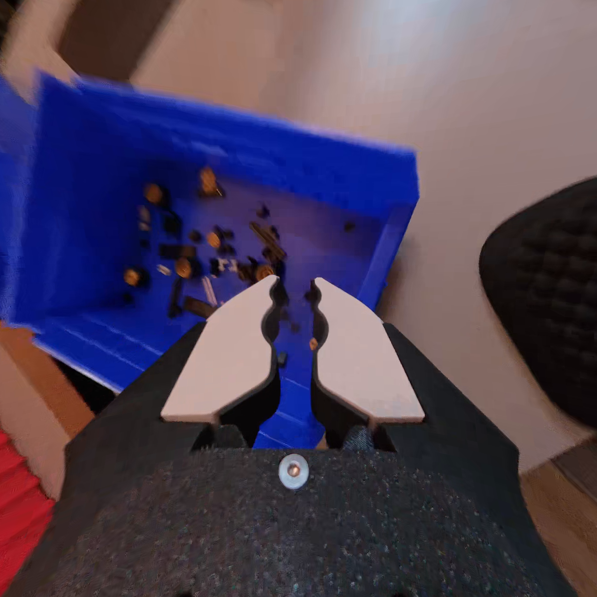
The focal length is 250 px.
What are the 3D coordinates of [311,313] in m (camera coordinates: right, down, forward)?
(0.013, 0.015, 0.252)

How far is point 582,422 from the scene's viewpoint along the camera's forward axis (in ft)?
0.638

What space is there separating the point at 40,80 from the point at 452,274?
35.5cm

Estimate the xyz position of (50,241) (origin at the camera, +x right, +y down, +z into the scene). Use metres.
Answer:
(-0.226, -0.052, 0.229)

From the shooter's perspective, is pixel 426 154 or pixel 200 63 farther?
pixel 200 63

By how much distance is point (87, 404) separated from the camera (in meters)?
0.320

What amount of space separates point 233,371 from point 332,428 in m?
0.033

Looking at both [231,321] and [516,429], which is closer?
[231,321]

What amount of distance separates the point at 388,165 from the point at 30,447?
0.468 metres

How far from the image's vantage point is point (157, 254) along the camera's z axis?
0.963ft

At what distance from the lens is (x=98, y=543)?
40mm

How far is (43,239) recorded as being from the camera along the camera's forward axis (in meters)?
0.224

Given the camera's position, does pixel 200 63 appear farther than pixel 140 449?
Yes

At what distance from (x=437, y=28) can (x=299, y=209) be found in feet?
0.586

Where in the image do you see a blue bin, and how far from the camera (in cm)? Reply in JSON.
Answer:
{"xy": [97, 155], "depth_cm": 23.5}

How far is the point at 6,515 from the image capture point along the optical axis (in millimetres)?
264

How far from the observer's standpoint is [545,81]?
0.619 feet

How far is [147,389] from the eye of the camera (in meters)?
0.068
